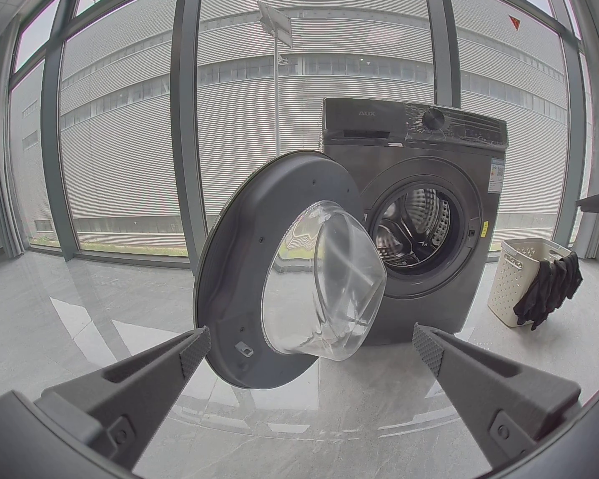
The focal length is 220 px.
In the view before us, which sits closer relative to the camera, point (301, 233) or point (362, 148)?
point (301, 233)

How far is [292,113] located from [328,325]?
1109 mm

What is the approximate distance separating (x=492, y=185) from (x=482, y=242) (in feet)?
0.620

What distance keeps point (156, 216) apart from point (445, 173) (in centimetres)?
160.8

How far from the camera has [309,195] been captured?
321 millimetres

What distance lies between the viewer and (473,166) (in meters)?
0.493

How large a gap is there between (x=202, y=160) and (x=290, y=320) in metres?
1.201

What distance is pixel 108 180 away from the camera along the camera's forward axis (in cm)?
123.5

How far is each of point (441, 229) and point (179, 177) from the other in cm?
126.5

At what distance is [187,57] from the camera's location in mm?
873

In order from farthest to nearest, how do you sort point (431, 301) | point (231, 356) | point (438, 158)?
point (431, 301) → point (438, 158) → point (231, 356)

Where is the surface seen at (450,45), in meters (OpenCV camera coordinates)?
(0.794, -1.007, 0.707)

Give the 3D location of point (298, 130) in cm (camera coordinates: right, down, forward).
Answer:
(-0.7, -59.1, 108.5)

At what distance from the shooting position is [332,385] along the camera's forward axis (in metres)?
0.633

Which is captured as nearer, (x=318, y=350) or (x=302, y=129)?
(x=318, y=350)

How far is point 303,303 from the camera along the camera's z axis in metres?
0.285

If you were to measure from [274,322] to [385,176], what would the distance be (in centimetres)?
44.6

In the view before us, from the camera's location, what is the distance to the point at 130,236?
1391mm

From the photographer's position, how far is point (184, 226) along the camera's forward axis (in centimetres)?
117.0

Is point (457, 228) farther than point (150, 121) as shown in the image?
No

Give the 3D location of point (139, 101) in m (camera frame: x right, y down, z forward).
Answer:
(-1.041, -0.858, 1.029)

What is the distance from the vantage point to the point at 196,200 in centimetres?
120.1

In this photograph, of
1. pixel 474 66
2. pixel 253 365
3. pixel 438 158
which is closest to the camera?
pixel 253 365
